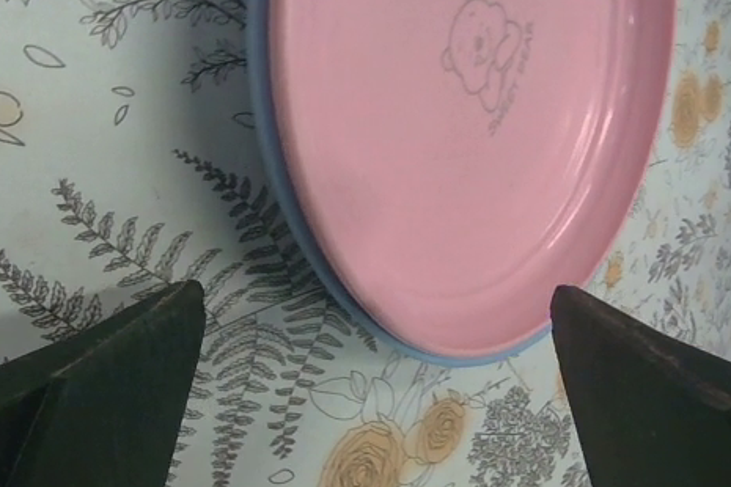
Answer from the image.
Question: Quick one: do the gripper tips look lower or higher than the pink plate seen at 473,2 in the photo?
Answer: The gripper tips are lower in the photo.

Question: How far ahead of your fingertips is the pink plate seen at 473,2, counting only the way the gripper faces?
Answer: 10.1 centimeters ahead.

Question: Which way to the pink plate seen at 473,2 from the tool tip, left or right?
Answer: Hmm, right.

